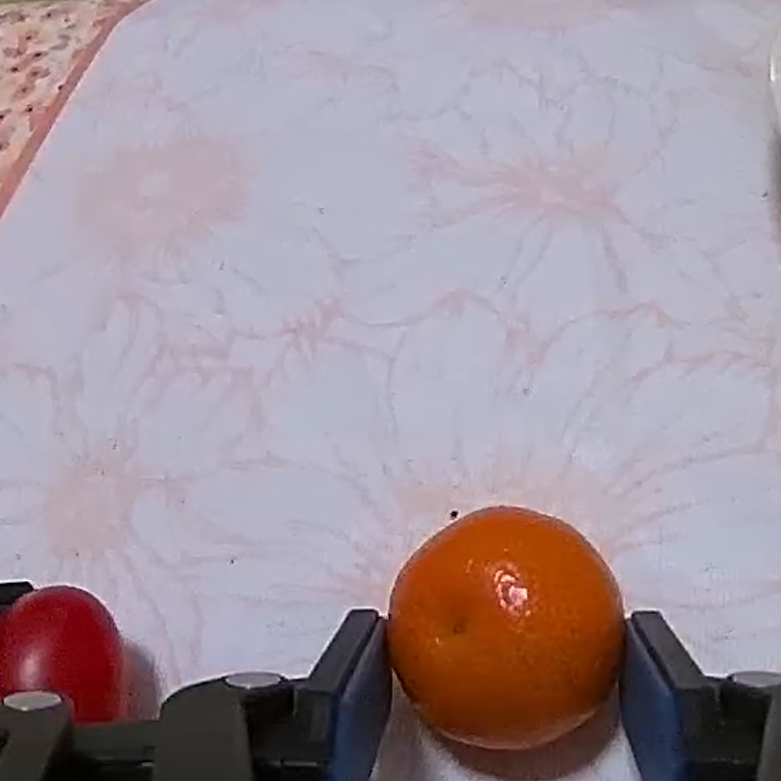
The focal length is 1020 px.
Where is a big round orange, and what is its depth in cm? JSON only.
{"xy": [508, 617], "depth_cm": 13.3}
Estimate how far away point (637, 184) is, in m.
0.241
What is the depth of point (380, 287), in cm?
22.9
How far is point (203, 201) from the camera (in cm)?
25.2
